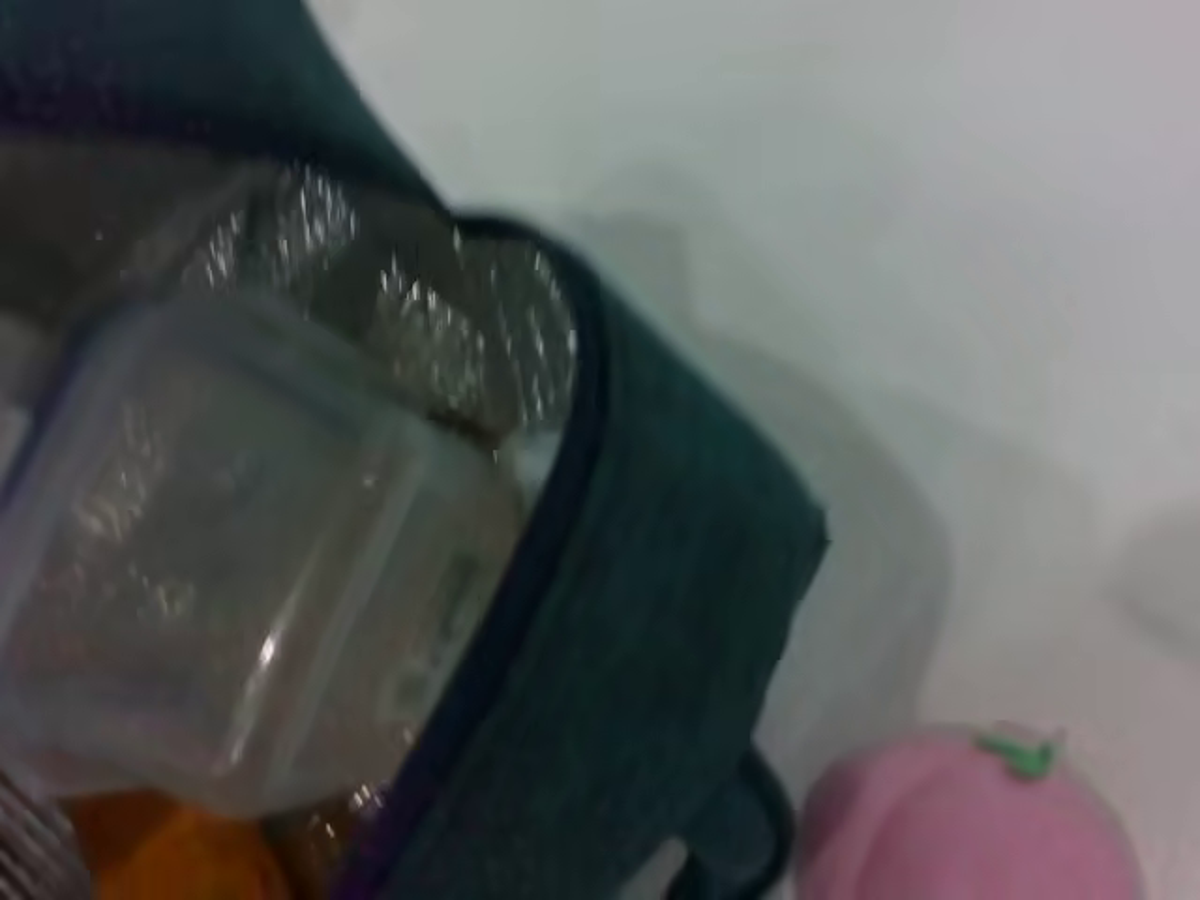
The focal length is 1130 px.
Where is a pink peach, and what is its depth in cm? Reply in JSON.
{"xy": [966, 825], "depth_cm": 20.7}
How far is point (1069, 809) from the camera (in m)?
0.21
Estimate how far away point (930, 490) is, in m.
0.28
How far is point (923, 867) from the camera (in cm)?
20.7
